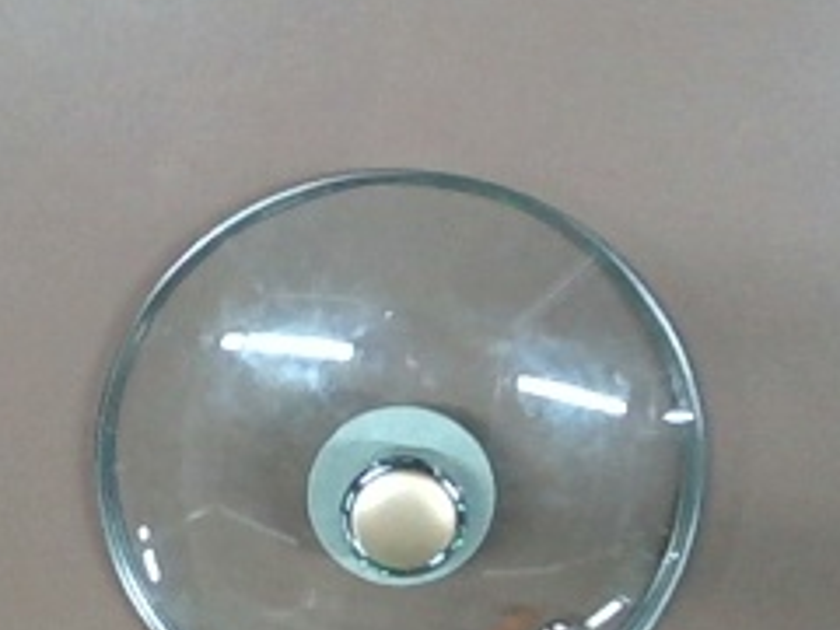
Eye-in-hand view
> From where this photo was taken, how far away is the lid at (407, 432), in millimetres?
approximately 504 mm
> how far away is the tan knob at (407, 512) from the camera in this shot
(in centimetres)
approximately 48.5 cm
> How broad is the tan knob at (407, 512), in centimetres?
approximately 4.0 cm
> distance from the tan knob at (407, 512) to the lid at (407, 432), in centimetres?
approximately 3.3 cm
